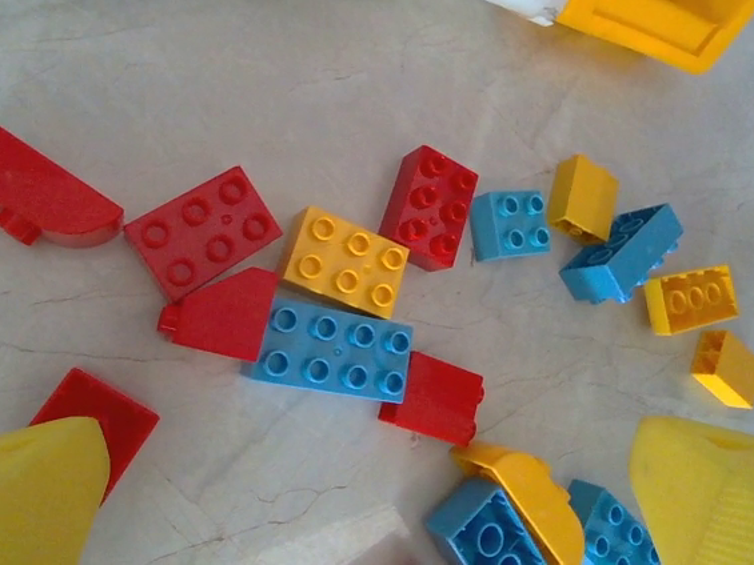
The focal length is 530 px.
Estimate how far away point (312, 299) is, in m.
0.217
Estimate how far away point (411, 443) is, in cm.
23.0
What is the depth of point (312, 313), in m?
0.200
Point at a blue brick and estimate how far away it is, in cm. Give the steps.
Pixel: (319, 348)
Endpoints: (321, 390), (338, 311)
Span in pixels = sqrt((338 - 321)^2 + (390 - 311)^2) = 81 px
Real span ≈ 3.1 cm
Distance = focal length * real span / span in pixels = 530 * 3.1 / 81 = 20.3 cm
